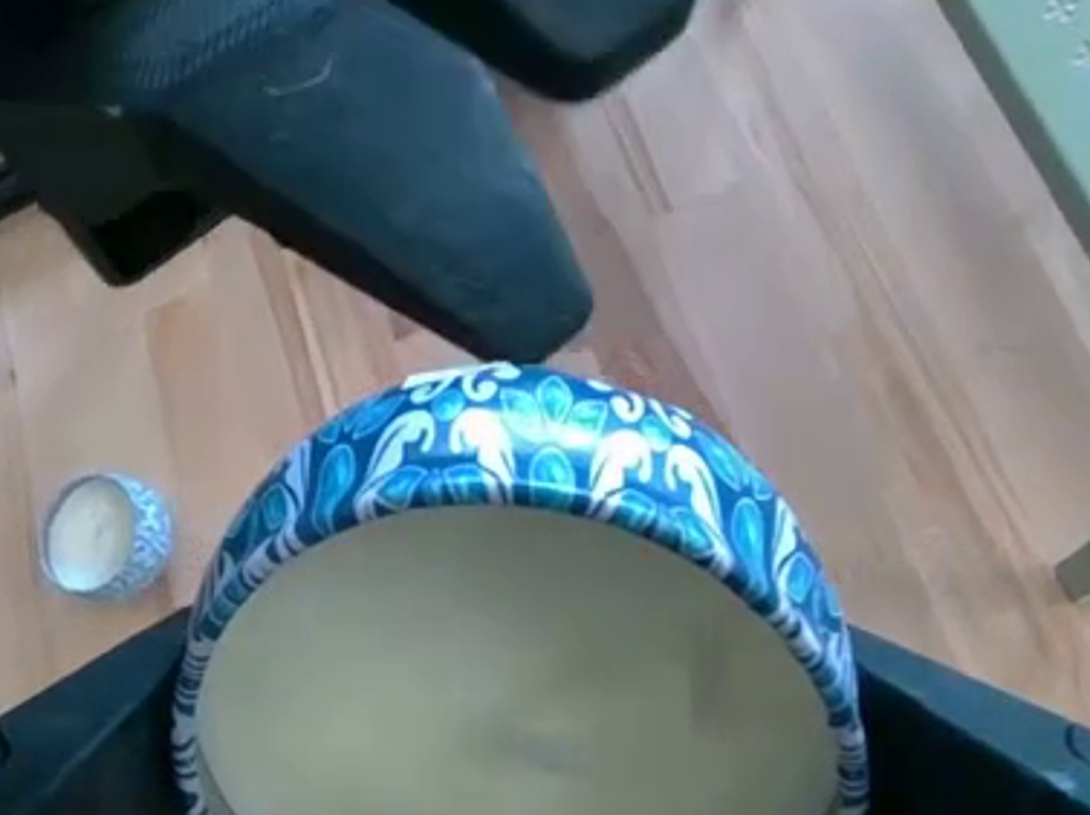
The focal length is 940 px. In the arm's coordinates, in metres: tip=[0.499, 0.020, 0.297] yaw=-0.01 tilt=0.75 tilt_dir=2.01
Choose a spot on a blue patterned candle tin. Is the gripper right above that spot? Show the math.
Blue patterned candle tin: at (527, 680)
Going straight down, the gripper lands at: (516, 641)
Error right in the image ≈ 0.005 m
Error up in the image ≈ -0.006 m
Image right, in the arm's axes = (cos(yaw), sin(yaw)) = (cos(-0.01), sin(-0.01)) = (1.000, -0.010)
Image up, in the arm's axes = (-sin(yaw), cos(yaw)) = (0.010, 1.000)
Move = error right * image right + error up * image up = 0.005 * (1.000, -0.010) + (-0.006) * (0.010, 1.000) = (0.005, -0.006) m
New position = tip + move = (0.499, 0.020) + (0.005, -0.006) = (0.504, 0.014) m
Distance to move = sqrt(0.005^2 + (-0.006)^2) = 0.008 m
Lined up (within 0.02 m)? 0.008 < 0.02, so yes
